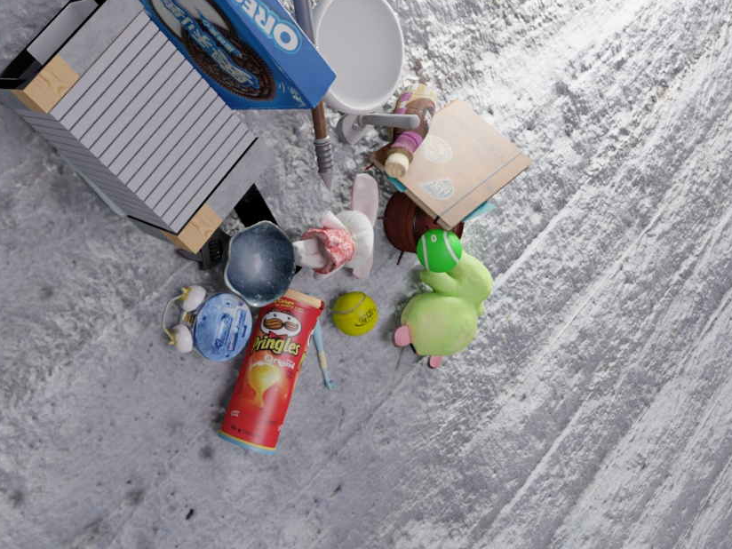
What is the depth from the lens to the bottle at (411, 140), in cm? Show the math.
Edge pixels: (425, 84), (389, 176)
True size across the view ≈ 14.6 cm
Apparent size = √((425 - 389)² + (176 - 84)²) = 99 px
Focal length ≈ 820 px
Depth = focal length · true size / apparent size = 820 · 14.6 / 99 = 120.9 cm
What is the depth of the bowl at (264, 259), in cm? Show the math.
Edge pixels: (261, 221), (260, 307)
True size across the view ≈ 11.2 cm
Apparent size = √((261 - 260)² + (307 - 221)²) = 86 px
Depth = focal length · true size / apparent size = 820 · 11.2 / 86 = 106.8 cm
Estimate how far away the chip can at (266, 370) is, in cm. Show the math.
Edge pixels: (296, 290), (242, 446)
True size across the view ≈ 22.2 cm
Apparent size = √((296 - 242)² + (446 - 290)²) = 165 px
Depth = focal length · true size / apparent size = 820 · 22.2 / 165 = 110.3 cm
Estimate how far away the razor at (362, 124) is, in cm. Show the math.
Edge pixels: (335, 130), (418, 126)
True size across the view ≈ 12.0 cm
Apparent size = √((418 - 335)² + (130 - 126)²) = 83 px
Depth = focal length · true size / apparent size = 820 · 12.0 / 83 = 118.6 cm
